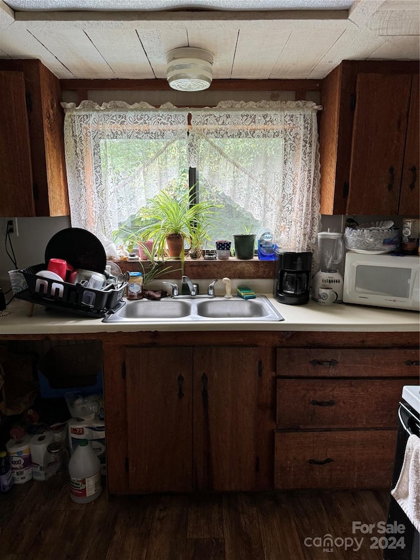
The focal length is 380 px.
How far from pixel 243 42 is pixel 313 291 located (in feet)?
4.21

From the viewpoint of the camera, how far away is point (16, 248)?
7.55 ft

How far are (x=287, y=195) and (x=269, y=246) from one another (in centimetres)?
31

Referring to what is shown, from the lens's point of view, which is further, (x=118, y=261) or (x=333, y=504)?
(x=118, y=261)

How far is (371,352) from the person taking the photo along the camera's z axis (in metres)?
1.77

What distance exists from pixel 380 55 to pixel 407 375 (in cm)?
154

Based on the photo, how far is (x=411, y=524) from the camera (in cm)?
116

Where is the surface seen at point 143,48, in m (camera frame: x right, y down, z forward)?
(-0.30, -1.06, 1.75)

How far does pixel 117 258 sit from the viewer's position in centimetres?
228

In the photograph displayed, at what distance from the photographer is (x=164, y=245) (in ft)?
7.65

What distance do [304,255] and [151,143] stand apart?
1079 millimetres

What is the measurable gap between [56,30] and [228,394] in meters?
1.73

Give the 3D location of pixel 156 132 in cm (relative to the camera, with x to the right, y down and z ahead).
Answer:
(-31, -84, 218)

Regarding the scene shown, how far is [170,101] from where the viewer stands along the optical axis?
2.20 m

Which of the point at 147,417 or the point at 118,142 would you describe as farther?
the point at 118,142

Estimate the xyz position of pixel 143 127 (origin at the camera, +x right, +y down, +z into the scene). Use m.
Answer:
(-0.38, -0.87, 2.16)

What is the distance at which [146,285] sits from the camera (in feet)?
7.51

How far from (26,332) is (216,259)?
1109 mm

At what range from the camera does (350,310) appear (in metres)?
1.95

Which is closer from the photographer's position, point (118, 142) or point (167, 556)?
point (167, 556)

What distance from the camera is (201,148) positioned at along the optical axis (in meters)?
2.19

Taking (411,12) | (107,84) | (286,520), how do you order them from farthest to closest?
(107,84), (286,520), (411,12)

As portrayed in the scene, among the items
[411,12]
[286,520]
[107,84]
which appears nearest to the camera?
[411,12]
